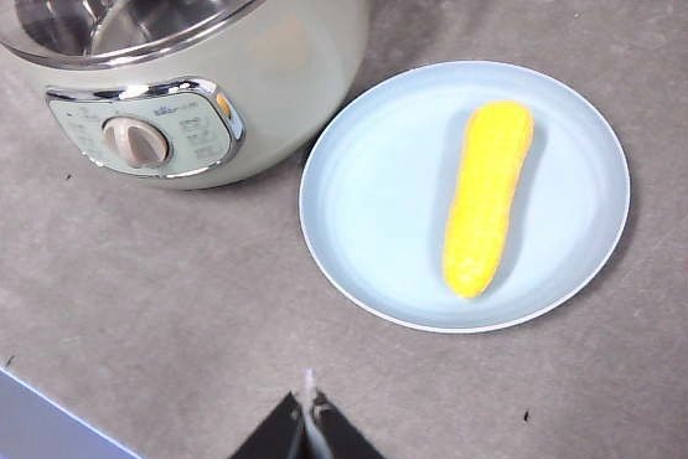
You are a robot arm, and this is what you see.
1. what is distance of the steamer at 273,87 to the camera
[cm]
~34.3 cm
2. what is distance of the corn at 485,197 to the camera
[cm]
~33.3 cm
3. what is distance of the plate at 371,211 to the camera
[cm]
~38.2 cm
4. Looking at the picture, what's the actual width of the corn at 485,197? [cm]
~3.3 cm
